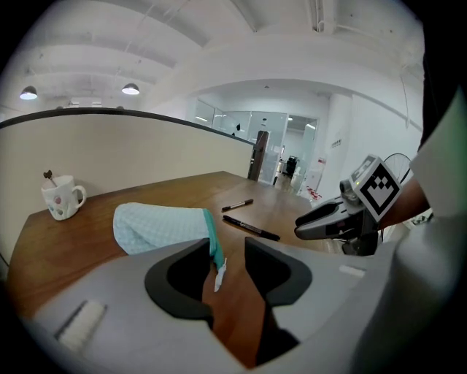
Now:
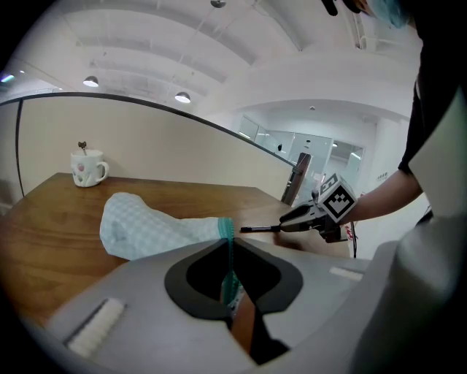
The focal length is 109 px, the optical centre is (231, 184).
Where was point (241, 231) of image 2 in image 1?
[222, 211]
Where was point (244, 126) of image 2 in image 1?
[199, 109]
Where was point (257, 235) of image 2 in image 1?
[236, 213]
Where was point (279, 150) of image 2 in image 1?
[238, 129]
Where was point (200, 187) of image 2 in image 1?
[174, 183]
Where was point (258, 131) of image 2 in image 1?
[215, 113]
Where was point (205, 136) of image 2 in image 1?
[168, 133]
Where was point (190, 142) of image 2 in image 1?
[155, 141]
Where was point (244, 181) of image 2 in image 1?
[211, 168]
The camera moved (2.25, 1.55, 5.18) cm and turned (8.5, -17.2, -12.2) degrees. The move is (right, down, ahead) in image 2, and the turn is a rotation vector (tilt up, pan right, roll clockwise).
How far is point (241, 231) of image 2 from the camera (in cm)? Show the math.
In image 1: (222, 211)
Lens distortion: small
With the camera's turn undone = (222, 211) rotated by (-8.5, 17.2, 12.2) degrees = (248, 230)
Parallax in x = 248 - 241 = 7 px, too small to triangulate
Estimated depth ≈ 25.1 cm
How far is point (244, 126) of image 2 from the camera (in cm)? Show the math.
In image 1: (199, 109)
Lens distortion: too large to triangulate
Estimated depth ≈ 368.2 cm
